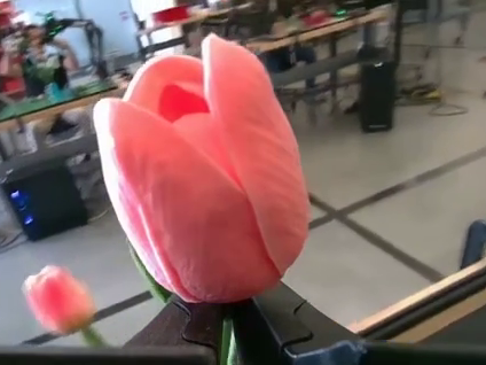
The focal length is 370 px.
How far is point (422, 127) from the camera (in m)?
3.281
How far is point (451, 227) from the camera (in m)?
2.119
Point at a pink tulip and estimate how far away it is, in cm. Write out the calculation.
Pixel: (57, 294)
Opposite edges: (43, 268), (75, 330)
Size in pixels = √((75 - 43)² + (330 - 268)²) = 70 px
Real size ≈ 4.5 cm
Depth = focal length · real size / size in pixels = 370 · 4.5 / 70 = 23.8 cm
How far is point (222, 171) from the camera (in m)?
0.077
